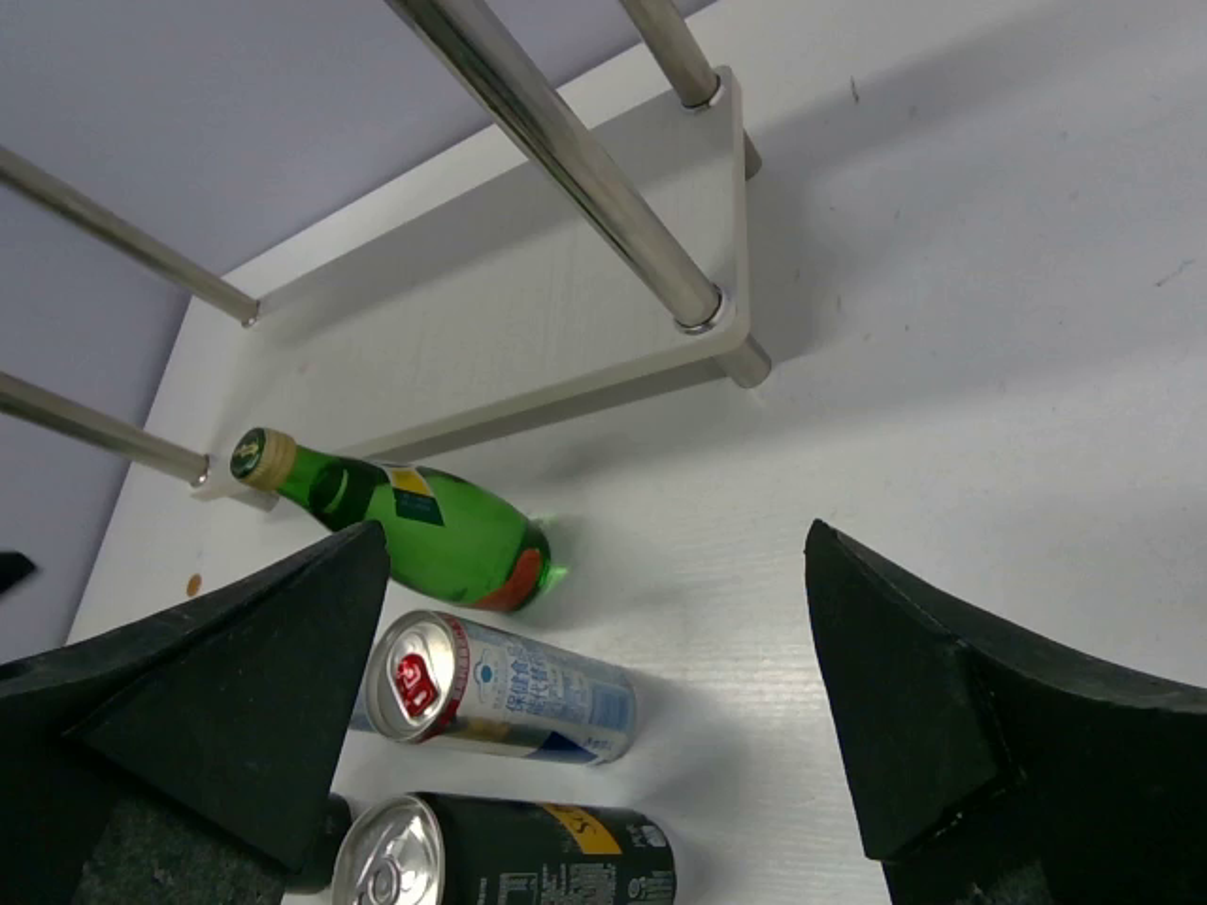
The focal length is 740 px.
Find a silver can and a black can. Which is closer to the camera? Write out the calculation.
Silver can: at (449, 679), depth: about 28.2 cm
Black can: at (421, 849), depth: about 23.9 cm
Compare the depths: 23.9 < 28.2
Closer to the camera: black can
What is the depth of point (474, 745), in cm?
30.1
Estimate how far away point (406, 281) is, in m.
0.547
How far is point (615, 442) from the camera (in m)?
0.461
